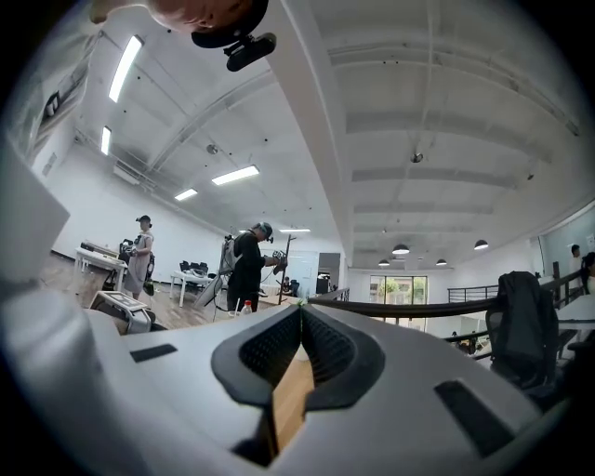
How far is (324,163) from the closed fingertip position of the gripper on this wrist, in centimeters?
128.3

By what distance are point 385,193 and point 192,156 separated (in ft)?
16.985

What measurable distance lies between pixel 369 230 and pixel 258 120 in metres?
4.966

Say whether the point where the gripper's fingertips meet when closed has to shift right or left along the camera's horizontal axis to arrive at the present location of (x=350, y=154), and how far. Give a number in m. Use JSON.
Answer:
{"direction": "right", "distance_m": 1.035}

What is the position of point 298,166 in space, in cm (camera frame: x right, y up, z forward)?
(-3.7, 163.2, 309.3)

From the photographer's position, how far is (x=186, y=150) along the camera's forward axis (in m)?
2.576

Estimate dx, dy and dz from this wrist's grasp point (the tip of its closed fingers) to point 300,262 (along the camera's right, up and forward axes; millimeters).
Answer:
(18, -1028, 5656)

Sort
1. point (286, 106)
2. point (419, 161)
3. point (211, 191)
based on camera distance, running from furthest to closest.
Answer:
point (211, 191) → point (286, 106) → point (419, 161)

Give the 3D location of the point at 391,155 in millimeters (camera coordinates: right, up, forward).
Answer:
(1842, 1634, 2320)

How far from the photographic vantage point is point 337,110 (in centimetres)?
164.2

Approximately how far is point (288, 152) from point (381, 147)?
1865 mm

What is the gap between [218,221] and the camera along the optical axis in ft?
19.692

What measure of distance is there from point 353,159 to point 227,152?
281.9 centimetres

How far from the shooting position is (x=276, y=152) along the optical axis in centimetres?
274.2

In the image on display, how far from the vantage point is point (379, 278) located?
5681 mm

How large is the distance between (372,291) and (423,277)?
2681 millimetres

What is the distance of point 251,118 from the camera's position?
6.481ft

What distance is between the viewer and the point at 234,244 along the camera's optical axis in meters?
1.385

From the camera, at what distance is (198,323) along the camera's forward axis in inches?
75.23

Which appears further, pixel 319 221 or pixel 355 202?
pixel 319 221

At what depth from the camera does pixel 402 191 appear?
123.48 inches

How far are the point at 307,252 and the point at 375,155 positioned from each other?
4336 millimetres

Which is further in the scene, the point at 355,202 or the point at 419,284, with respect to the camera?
the point at 419,284

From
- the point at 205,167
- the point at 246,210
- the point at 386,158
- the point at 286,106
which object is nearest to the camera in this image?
the point at 286,106

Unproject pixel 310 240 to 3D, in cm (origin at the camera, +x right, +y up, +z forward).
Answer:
(41.7, -16.3, 609.7)

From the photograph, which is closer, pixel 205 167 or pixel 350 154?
pixel 350 154

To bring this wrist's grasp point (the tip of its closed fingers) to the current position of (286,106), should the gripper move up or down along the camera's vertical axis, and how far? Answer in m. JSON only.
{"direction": "up", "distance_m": 2.124}
